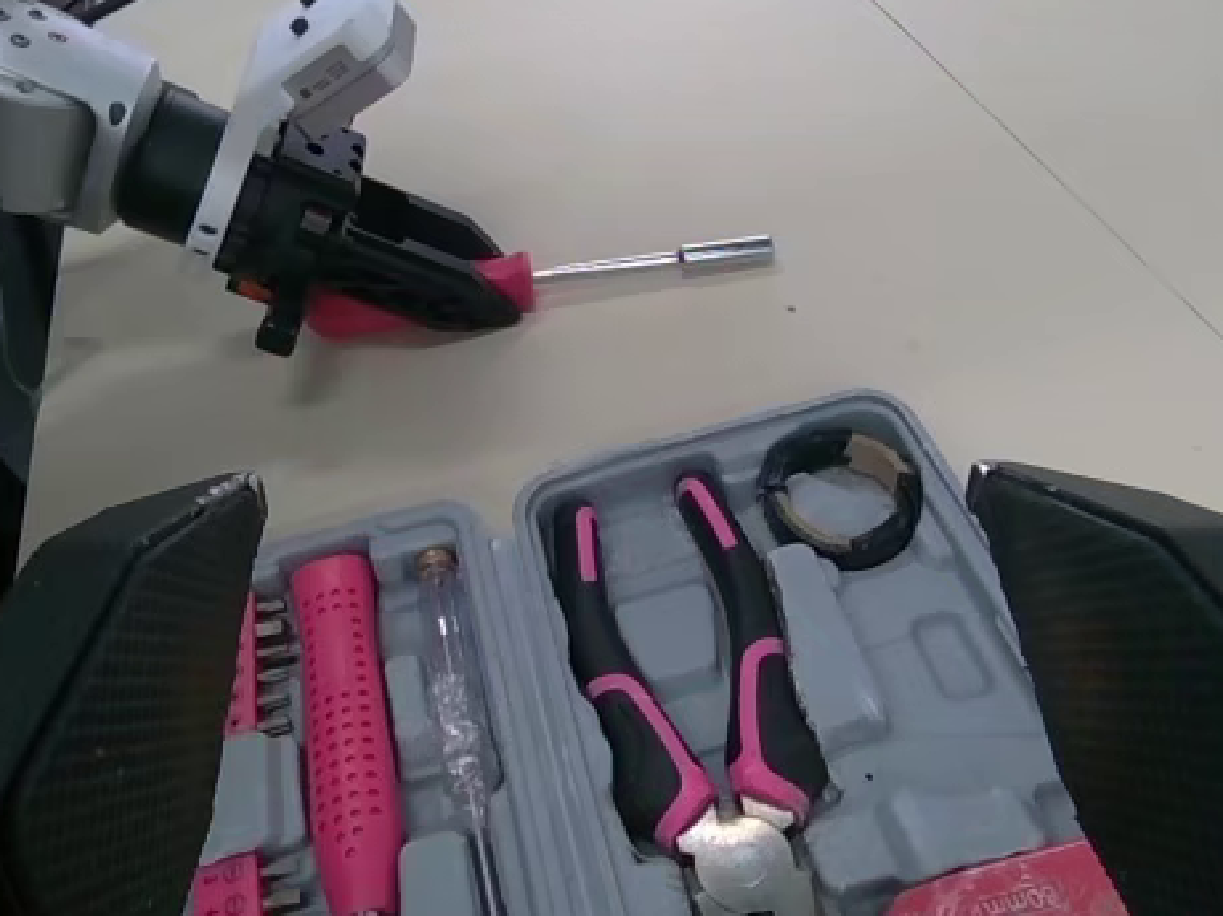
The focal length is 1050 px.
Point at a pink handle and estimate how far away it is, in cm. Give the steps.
Position in the image: (348, 747)
Opposite edges: (308, 743), (387, 736)
Size in pixels = sqrt((387 - 308)^2 + (743 - 736)^2) = 79 px
True size: about 2.0 cm
Distance = focal length * true size / size in pixels = 1050 * 2.0 / 79 = 26.6 cm
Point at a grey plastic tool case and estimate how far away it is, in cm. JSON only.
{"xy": [903, 651], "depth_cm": 26.5}
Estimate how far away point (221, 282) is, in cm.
43.3
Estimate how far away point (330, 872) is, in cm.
24.2
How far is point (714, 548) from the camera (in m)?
0.28
